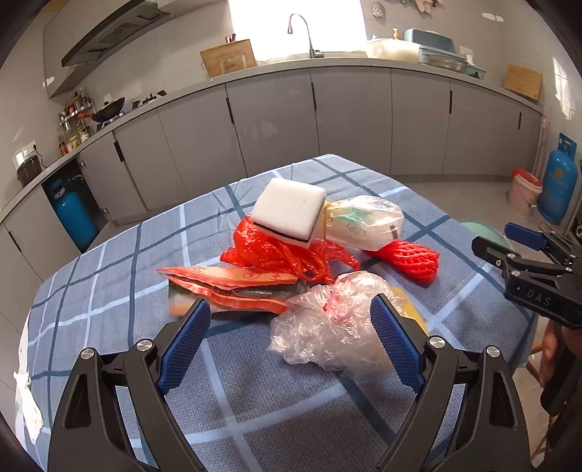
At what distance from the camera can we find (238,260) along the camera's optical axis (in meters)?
0.242

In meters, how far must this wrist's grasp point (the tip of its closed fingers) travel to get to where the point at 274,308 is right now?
0.067

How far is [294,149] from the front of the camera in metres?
1.154

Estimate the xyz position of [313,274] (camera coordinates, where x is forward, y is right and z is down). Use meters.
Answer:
(0.197, 0.022, 0.032)

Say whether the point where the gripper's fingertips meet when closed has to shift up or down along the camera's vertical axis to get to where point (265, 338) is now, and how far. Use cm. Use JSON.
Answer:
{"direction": "down", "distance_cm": 6.3}

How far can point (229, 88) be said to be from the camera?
922 mm

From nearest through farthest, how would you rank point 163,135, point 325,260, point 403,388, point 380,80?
point 403,388 < point 325,260 < point 380,80 < point 163,135

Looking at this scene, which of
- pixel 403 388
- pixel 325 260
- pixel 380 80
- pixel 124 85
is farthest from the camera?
pixel 124 85

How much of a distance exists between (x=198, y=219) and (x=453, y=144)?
4.894 ft

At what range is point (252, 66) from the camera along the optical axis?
1.182 meters

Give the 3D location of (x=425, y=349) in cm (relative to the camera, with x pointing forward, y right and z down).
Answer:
(6.5, 5.1, 4.1)

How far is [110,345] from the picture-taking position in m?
0.202

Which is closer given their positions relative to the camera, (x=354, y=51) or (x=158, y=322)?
(x=158, y=322)

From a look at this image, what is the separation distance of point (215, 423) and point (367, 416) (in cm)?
12.9

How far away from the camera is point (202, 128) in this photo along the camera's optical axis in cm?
105.7

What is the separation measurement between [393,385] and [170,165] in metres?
1.443

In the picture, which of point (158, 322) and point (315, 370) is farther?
point (158, 322)

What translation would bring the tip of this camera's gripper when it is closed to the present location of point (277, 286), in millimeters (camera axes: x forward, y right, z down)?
(70, -9, 9)

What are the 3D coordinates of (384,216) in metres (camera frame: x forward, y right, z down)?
(0.188, 0.086, -0.020)

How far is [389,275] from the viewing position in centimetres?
23.5

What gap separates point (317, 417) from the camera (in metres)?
0.137

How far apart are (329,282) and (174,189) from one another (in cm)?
140.0

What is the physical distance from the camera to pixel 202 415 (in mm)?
145

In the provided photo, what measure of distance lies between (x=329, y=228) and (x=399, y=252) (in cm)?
8.8

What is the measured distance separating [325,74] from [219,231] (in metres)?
0.998

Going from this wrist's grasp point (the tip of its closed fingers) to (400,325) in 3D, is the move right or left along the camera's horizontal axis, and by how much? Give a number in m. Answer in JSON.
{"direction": "right", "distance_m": 0.046}

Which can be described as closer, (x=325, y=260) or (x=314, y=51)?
(x=325, y=260)
